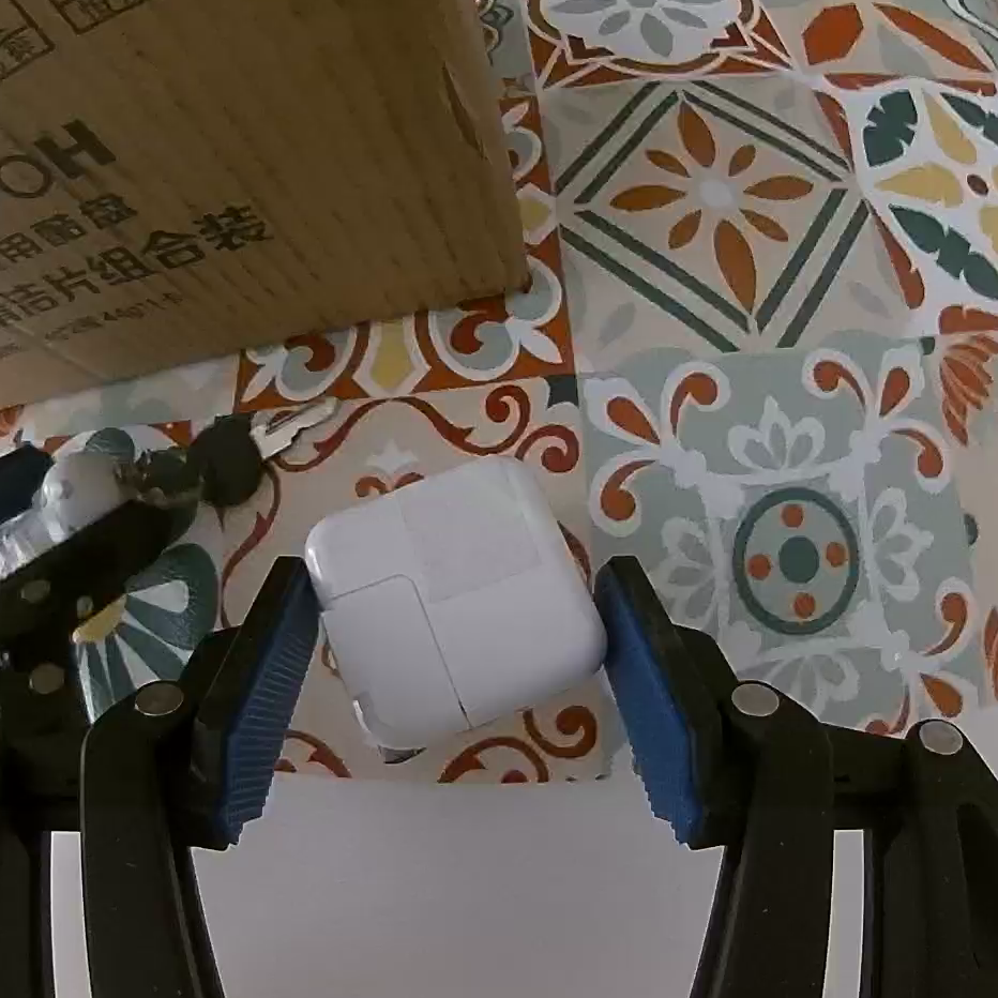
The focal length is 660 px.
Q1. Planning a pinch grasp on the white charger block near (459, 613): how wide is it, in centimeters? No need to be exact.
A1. 4

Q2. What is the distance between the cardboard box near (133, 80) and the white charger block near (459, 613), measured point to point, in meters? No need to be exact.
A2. 0.10

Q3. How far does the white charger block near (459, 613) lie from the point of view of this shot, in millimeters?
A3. 97

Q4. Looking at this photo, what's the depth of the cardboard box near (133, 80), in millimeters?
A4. 84

